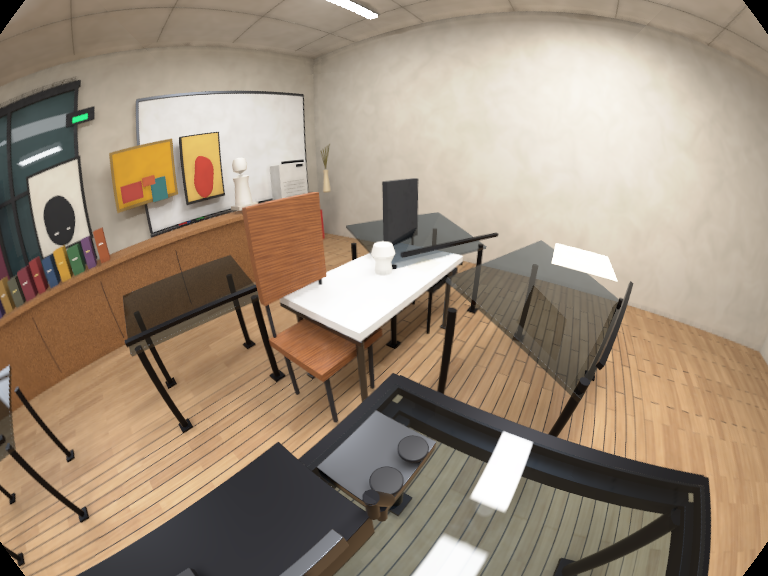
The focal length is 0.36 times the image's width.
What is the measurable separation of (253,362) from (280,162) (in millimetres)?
3547

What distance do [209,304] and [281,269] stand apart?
0.47 meters

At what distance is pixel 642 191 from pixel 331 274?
3.46 m

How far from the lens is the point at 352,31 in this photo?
9.551ft

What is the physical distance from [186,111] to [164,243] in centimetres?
203.3

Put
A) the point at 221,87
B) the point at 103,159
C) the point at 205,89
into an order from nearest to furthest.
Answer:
the point at 103,159 → the point at 205,89 → the point at 221,87

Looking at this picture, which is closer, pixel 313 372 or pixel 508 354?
pixel 313 372

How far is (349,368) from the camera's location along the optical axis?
1973 mm

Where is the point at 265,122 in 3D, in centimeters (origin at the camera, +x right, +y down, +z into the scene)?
(-191.9, -268.0, 365.4)

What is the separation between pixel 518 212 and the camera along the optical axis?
314.3cm

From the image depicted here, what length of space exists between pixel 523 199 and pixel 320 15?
11.973ft

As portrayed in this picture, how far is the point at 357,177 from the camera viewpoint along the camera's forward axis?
444.6 cm

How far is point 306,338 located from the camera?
4.923 feet

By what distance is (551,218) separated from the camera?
290.5cm

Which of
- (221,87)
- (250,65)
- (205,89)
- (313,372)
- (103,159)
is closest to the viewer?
(313,372)

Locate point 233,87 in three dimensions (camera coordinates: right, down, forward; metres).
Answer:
(-2.318, -3.088, 3.040)

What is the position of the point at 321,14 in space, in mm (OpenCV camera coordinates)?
(-817, -3576, 2296)

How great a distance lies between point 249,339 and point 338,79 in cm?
440.9

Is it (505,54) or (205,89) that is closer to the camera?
(505,54)

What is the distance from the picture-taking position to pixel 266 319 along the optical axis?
257.5 centimetres

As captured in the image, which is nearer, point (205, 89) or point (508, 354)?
point (508, 354)

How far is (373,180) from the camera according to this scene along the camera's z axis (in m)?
4.28

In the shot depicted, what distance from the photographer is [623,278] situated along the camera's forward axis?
2534mm
